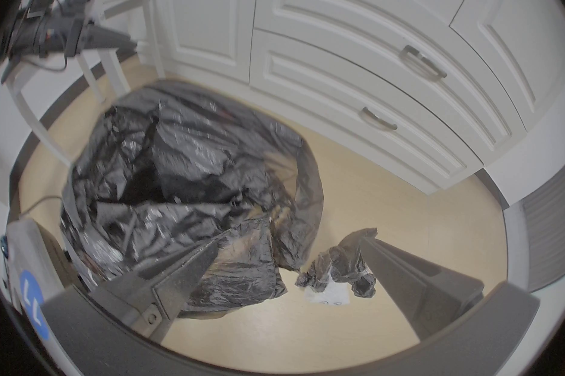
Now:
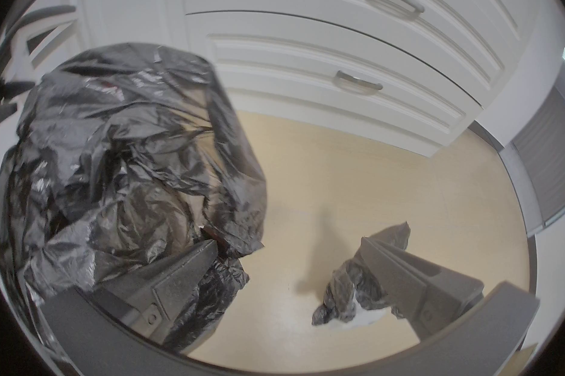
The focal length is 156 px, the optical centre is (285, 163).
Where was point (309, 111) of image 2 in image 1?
[334, 131]
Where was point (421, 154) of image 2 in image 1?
[421, 190]
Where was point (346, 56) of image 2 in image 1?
[374, 97]
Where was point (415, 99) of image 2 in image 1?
[423, 143]
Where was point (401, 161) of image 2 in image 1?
[400, 191]
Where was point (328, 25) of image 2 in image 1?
[366, 71]
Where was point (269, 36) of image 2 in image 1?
[318, 67]
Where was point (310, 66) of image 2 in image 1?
[344, 98]
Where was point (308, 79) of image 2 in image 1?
[340, 107]
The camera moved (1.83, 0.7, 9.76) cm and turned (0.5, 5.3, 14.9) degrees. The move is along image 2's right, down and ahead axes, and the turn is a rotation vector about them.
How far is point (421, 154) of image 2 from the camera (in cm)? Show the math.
Match in image 1: (421, 190)
Lens distortion: too large to triangulate
Depth ≈ 44.6 cm
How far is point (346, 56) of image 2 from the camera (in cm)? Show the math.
Match in image 1: (374, 97)
Lens distortion: too large to triangulate
Depth ≈ 26.6 cm
